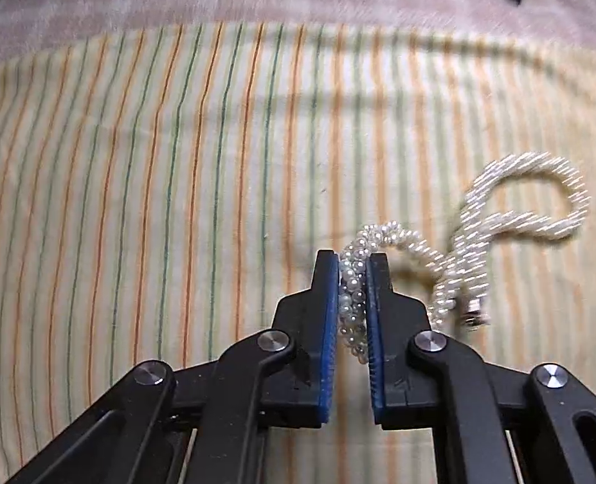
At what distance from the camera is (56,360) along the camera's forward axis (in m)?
0.130

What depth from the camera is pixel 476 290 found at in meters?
0.140

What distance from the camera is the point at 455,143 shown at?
162 mm

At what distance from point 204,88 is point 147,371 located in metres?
0.125

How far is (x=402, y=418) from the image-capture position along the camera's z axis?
0.070 meters

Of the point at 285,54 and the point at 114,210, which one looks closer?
the point at 114,210

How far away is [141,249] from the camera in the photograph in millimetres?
143

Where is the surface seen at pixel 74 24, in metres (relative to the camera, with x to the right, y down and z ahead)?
(-0.124, -0.106, 0.163)

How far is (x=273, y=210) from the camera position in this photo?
15.1 cm

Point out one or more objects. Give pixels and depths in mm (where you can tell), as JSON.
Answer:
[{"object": "striped cloth", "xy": [90, 208], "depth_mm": 144}, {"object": "pearl necklace", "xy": [483, 247]}]

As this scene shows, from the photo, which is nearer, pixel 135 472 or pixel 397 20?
pixel 135 472

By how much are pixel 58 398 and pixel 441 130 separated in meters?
0.199

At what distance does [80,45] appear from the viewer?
6.12 inches

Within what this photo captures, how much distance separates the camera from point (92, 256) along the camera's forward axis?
14.1 cm

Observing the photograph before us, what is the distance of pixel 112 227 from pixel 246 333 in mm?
65

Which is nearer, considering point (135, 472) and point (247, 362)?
point (135, 472)

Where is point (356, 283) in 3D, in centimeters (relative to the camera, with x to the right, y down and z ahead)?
(1.7, 1.3, 11.9)

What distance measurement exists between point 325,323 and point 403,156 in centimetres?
9.6
